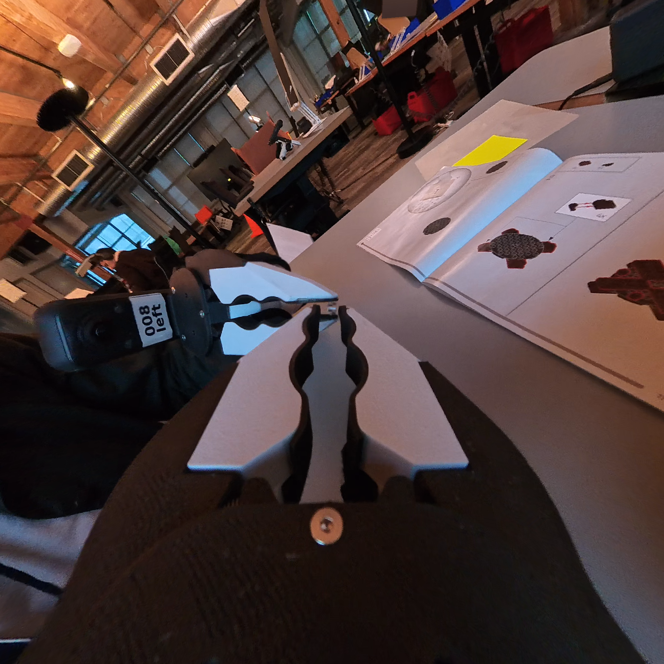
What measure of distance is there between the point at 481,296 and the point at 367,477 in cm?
16.2

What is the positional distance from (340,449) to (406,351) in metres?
0.14

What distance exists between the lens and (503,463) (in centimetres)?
6.4

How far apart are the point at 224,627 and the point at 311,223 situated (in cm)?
192.7

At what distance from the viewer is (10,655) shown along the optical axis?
19.3 cm

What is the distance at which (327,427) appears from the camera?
0.778ft

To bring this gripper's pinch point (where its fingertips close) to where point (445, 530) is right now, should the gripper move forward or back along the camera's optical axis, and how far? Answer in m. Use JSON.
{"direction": "back", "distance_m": 0.104}

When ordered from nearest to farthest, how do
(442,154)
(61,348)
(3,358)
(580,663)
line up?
(580,663) → (61,348) → (3,358) → (442,154)

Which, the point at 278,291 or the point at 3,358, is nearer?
the point at 278,291

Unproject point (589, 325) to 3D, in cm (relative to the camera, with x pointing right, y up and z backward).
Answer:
(15.0, 0.4, -16.2)

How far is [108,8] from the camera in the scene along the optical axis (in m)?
3.83

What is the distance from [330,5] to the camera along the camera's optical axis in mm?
4743

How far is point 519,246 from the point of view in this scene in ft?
0.75

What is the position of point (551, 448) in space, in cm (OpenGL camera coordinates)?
(10.9, -5.8, -13.9)

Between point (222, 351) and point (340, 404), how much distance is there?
0.356ft

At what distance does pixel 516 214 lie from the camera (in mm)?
255

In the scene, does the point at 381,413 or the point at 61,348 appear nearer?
the point at 381,413

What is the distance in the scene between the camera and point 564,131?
0.29 metres

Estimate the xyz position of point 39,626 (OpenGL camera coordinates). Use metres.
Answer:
(-0.219, -0.221, -0.209)

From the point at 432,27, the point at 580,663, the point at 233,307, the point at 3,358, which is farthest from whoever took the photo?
the point at 432,27

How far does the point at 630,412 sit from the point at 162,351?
1.536ft

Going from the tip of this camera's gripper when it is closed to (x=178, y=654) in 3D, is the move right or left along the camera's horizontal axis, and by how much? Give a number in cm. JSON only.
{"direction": "left", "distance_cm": 1.9}

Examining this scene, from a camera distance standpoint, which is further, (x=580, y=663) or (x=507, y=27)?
(x=507, y=27)

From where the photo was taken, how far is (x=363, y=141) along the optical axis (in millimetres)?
4613

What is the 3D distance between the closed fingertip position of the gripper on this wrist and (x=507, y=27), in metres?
3.64

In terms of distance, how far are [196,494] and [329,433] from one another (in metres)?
0.18

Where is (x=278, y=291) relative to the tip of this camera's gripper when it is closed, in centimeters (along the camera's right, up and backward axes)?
(-3.0, 1.1, -1.1)
